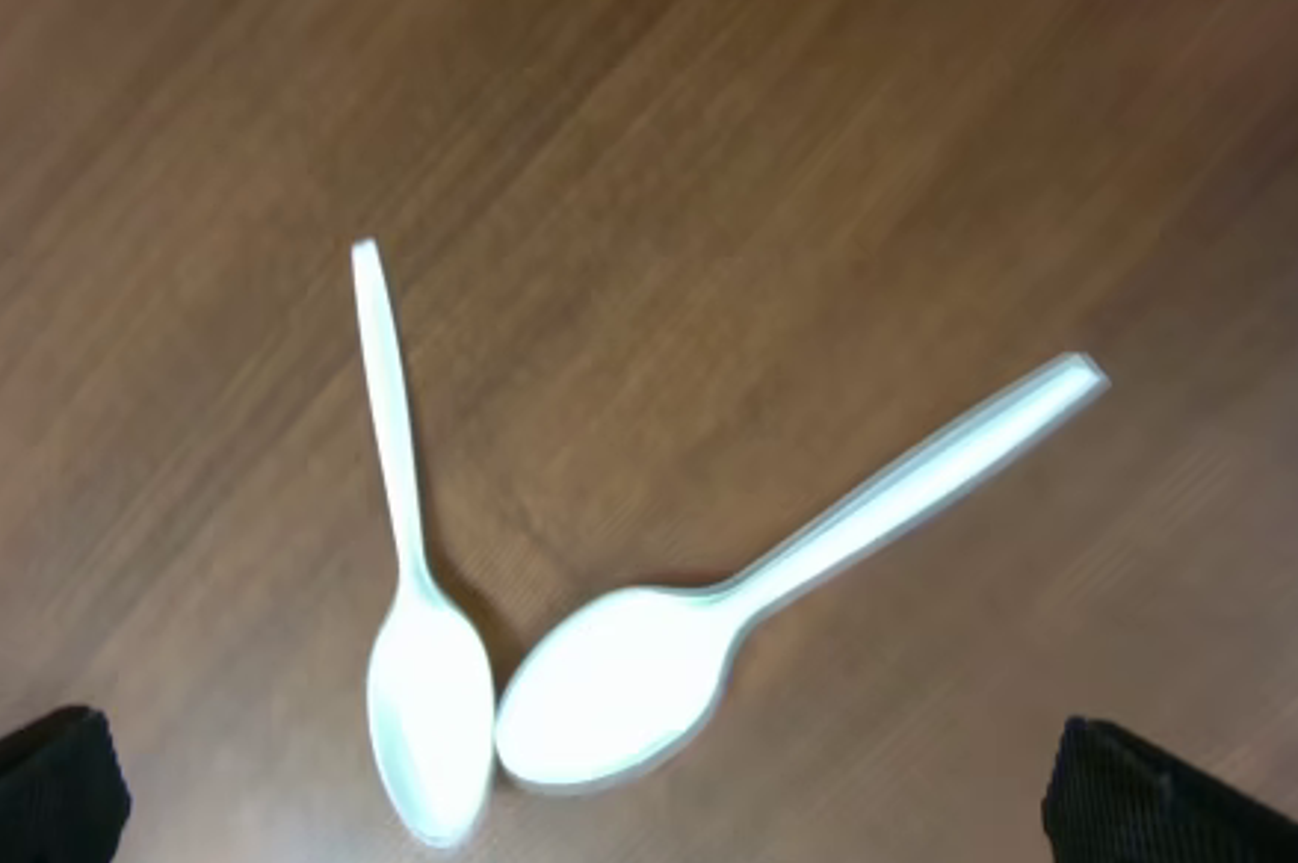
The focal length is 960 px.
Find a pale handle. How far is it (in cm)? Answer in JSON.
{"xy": [977, 444], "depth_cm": 22.8}
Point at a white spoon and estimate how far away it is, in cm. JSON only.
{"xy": [613, 690], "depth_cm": 23.5}
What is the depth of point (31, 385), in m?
0.319
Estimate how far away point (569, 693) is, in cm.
23.6
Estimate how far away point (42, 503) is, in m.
0.311
